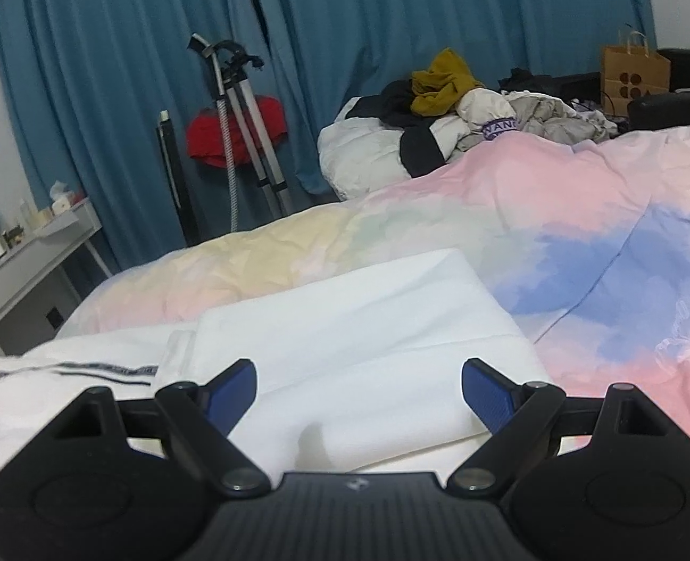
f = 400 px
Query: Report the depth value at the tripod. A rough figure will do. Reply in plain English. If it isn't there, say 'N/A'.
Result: Its depth is about 1.39 m.
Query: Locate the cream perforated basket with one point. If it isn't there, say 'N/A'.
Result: N/A
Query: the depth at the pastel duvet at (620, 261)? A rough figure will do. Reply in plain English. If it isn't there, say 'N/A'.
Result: Around 0.34 m.
